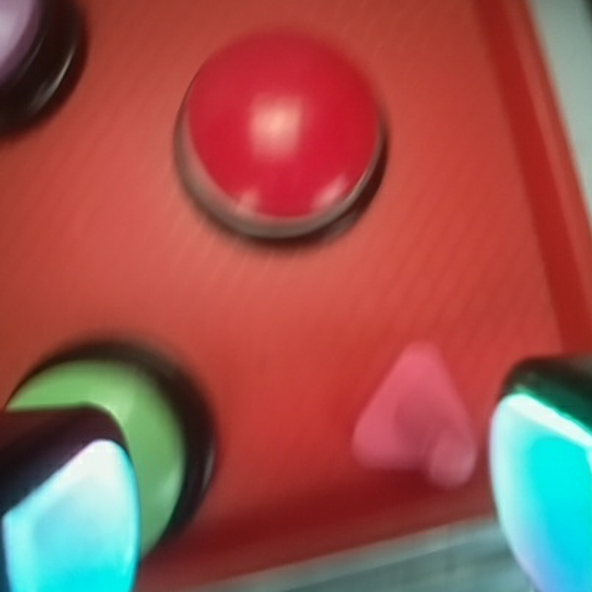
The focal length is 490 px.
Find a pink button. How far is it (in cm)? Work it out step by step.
Position in the image: (279, 134)
Endpoints: (178, 135), (382, 135)
Size in the image = 382 − 178 = 204 px
Actual size ≈ 7.8 cm
Depth = focal length × actual size ÷ size in the image = 490 × 7.8 ÷ 204 = 18.7 cm
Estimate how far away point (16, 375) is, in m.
0.199
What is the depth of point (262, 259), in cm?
20.9
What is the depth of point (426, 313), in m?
0.210
